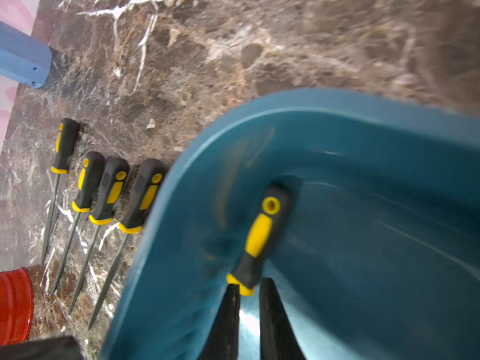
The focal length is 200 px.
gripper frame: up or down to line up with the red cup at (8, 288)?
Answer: Go down.
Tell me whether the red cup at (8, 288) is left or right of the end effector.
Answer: I'm going with left.
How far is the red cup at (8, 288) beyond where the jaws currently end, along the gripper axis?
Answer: Close to 102 millimetres.
